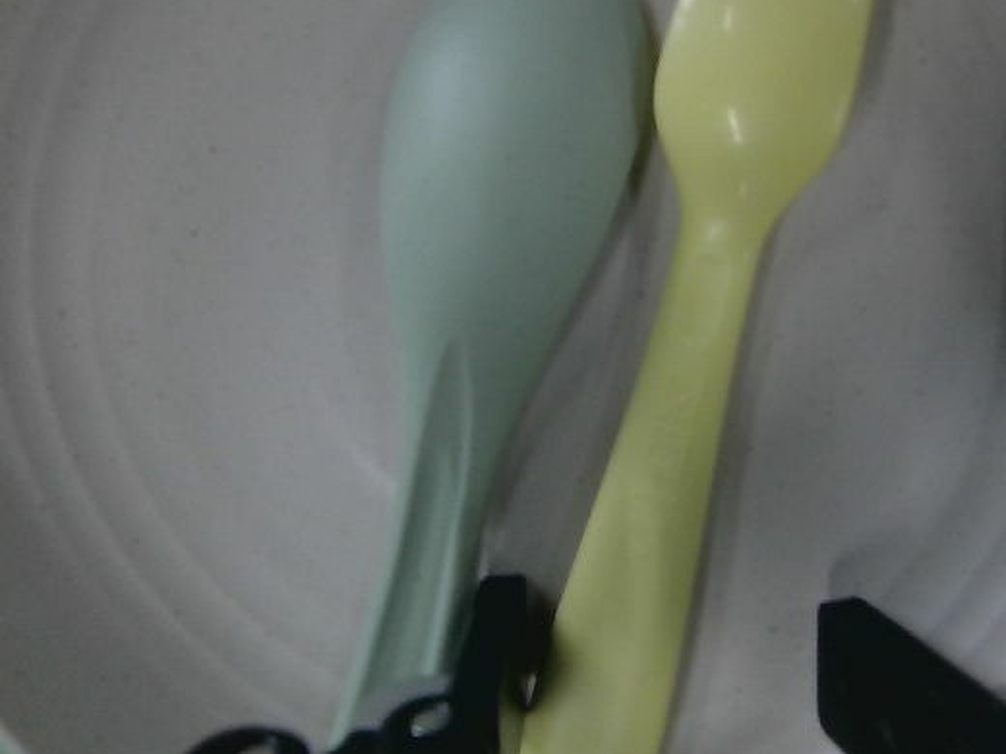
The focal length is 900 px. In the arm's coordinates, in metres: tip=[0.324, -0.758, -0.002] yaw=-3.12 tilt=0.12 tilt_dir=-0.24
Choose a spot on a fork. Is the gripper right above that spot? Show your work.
Fork: pixel (761, 62)
Spot straight below the gripper: (674, 625)
Gap right in the image ~ 0.016 m
Gap up in the image ~ 0.096 m
Image right, in the arm's axes = (cos(yaw), sin(yaw)) = (cos(-3.12), sin(-3.12)) = (-1.000, -0.022)
Image up, in the arm's axes = (-sin(yaw), cos(yaw)) = (0.022, -1.000)
Move = gap right * image right + gap up * image up = 0.016 * (-1.000, -0.022) + 0.096 * (0.022, -1.000) = (-0.014, -0.096) m
New position = tip + move = (0.324, -0.758) + (-0.014, -0.096) = (0.310, -0.854) m
Length of the move = sqrt((-0.014)**2 + (-0.096)**2) = 0.097 m
Lined up (within 0.02 m)? 0.097 >= 0.02, so no
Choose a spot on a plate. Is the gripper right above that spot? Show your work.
Plate: pixel (976, 426)
Spot straight below the gripper: (674, 625)
Gap right in the image ~ 0.049 m
Gap up in the image ~ 0.038 m
Image right, in the arm's axes = (cos(yaw), sin(yaw)) = (cos(-3.12), sin(-3.12)) = (-1.000, -0.022)
Image up, in the arm's axes = (-sin(yaw), cos(yaw)) = (0.022, -1.000)
Move = gap right * image right + gap up * image up = 0.049 * (-1.000, -0.022) + 0.038 * (0.022, -1.000) = (-0.048, -0.039) m
New position = tip + move = (0.324, -0.758) + (-0.048, -0.039) = (0.276, -0.797) m
Length of the move = sqrt((-0.048)**2 + (-0.039)**2) = 0.062 m
Lined up (within 0.02 m)? 0.062 >= 0.02, so no
